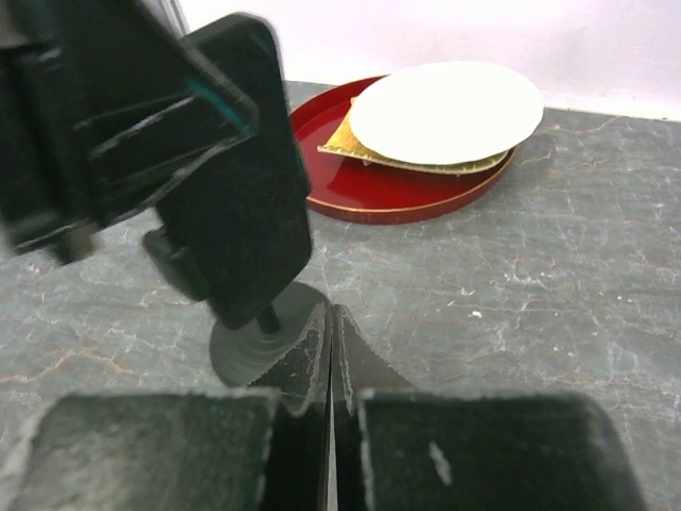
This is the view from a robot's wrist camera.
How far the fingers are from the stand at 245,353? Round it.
22cm

